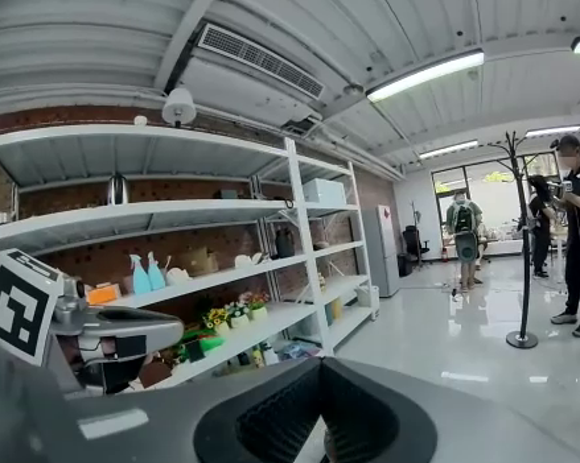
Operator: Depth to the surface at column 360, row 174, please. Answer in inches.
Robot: 149.2 inches.
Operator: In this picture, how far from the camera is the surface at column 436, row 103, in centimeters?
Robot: 222.3 centimeters.
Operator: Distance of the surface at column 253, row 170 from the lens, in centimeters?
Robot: 179.9 centimeters.
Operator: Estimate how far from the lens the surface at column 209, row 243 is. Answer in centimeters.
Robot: 165.3 centimeters.
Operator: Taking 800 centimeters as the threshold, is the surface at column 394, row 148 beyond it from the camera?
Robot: No.
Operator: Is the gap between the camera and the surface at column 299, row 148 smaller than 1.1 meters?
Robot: No.
